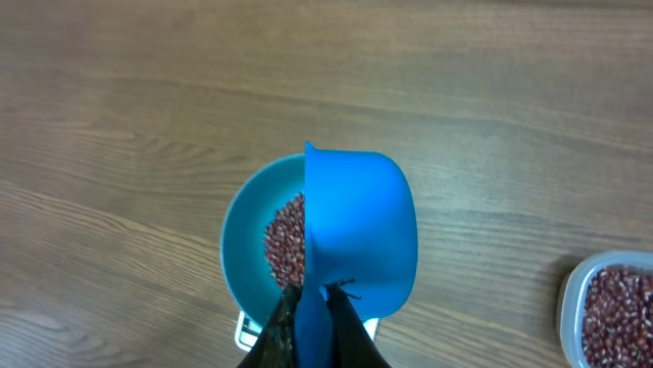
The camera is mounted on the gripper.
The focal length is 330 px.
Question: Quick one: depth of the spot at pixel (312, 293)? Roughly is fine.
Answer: 8 cm

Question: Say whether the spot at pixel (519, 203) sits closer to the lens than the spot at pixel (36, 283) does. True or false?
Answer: True

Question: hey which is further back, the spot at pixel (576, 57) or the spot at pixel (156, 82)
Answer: The spot at pixel (156, 82)

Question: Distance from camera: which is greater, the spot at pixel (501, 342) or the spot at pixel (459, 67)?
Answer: The spot at pixel (459, 67)

